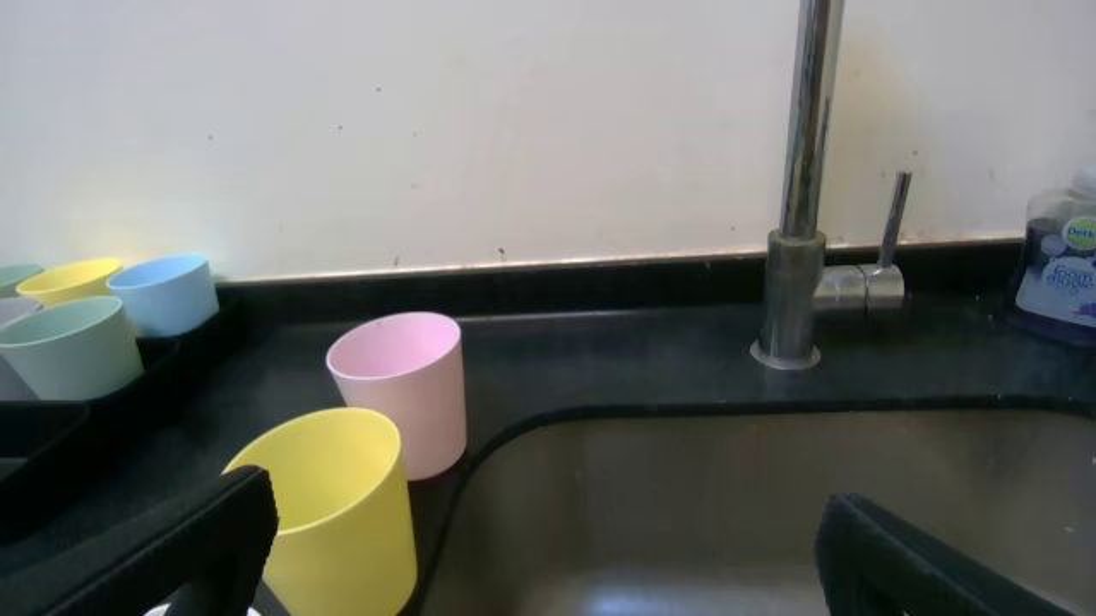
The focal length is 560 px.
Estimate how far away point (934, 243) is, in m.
0.458
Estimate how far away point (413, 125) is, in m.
0.456
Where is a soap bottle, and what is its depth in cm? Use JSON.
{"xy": [1059, 257], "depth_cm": 38.3}
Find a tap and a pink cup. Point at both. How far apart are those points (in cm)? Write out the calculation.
Tap: at (797, 189), depth ~ 35.7 cm
Pink cup: at (399, 385), depth ~ 29.2 cm
Difference across the image ~ 26.4 cm
Depth difference = 35.7 - 29.2 = 6.5 cm
Straight-line distance = sqrt(difference across the image**2 + depth difference**2) = sqrt(26.4**2 + 6.5**2) = 27.2 cm
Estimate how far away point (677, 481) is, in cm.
34.5
